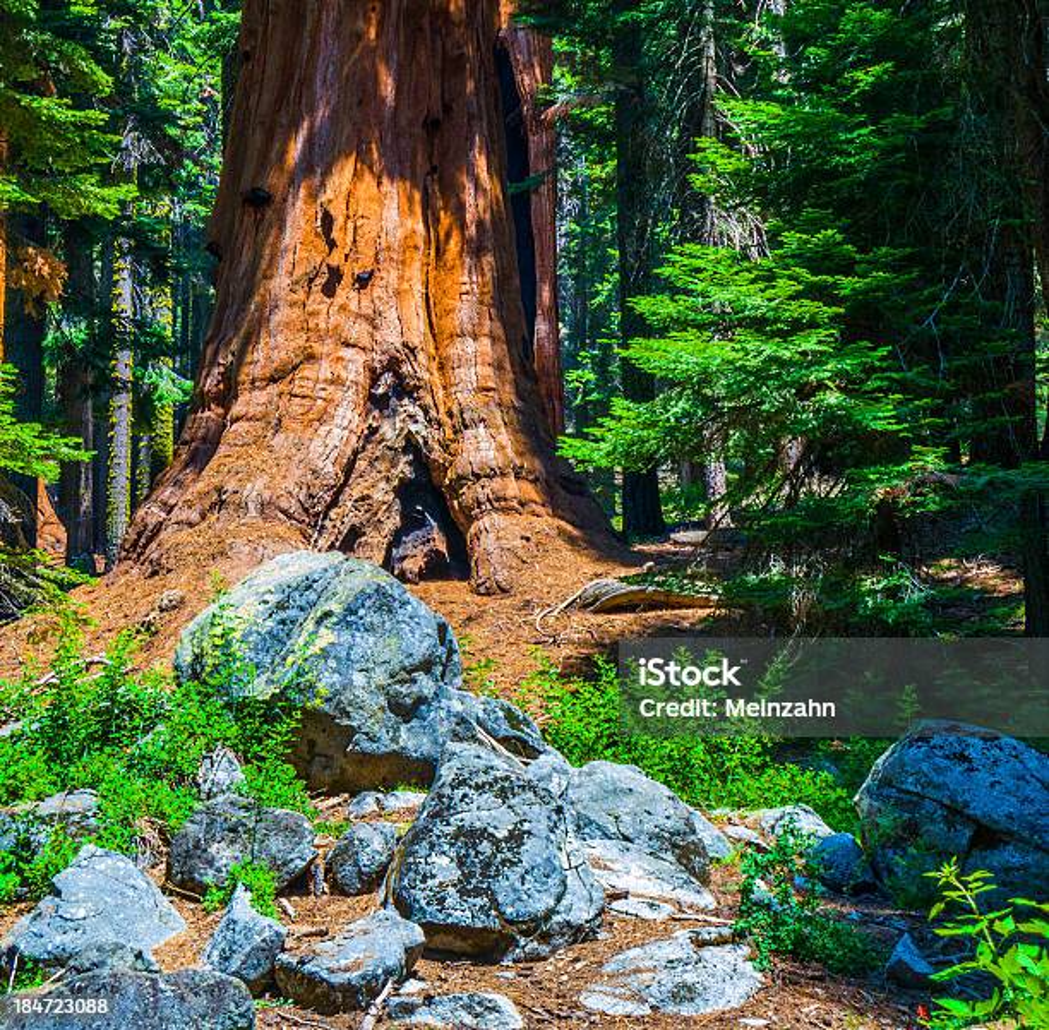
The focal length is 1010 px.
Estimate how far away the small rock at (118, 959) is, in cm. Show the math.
Edge pixels: (64, 967), (156, 963)
Physical size: about 32.6 cm
Apparent size = sqrt((156 - 64)^2 + (967 - 963)^2) = 92 px
Depth = focal length * physical size / apparent size = 1010 * 32.6 / 92 = 357.9 cm
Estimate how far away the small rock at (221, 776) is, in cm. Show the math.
Edge pixels: (219, 746), (219, 796)
Physical size: about 28.3 cm
Apparent size = 796 - 746 = 50 px
Depth = focal length * physical size / apparent size = 1010 * 28.3 / 50 = 571.7 cm
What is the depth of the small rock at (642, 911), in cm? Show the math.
Edge pixels: (609, 903), (674, 914)
Physical size: about 30.3 cm
Apparent size = sqrt((674 - 609)^2 + (914 - 903)^2) = 66 px
Depth = focal length * physical size / apparent size = 1010 * 30.3 / 66 = 463.7 cm
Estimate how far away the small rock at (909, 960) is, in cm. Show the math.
Edge pixels: (907, 932), (907, 988)
Physical size: about 22.0 cm
Apparent size = 988 - 932 = 56 px
Depth = focal length * physical size / apparent size = 1010 * 22.0 / 56 = 396.8 cm
